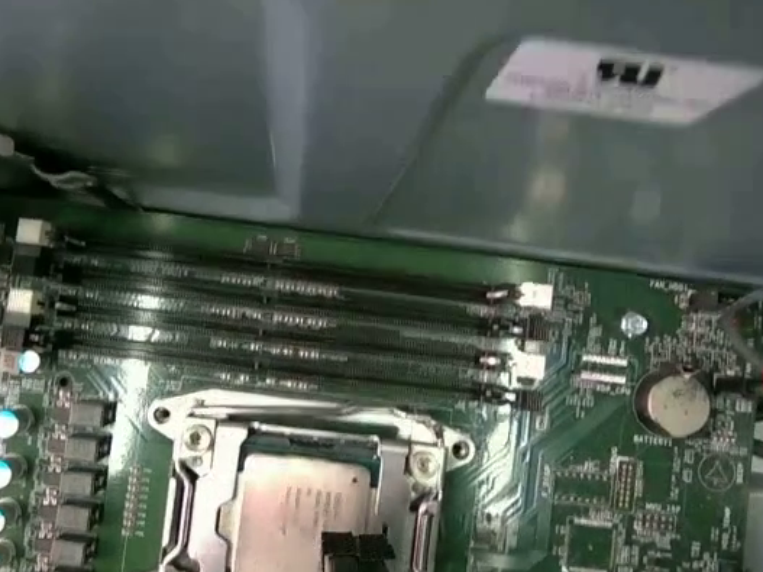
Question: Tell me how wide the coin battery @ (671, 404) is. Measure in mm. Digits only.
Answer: 23

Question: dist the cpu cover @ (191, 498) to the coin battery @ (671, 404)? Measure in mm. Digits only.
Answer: 151

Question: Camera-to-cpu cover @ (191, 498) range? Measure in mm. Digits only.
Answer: 173

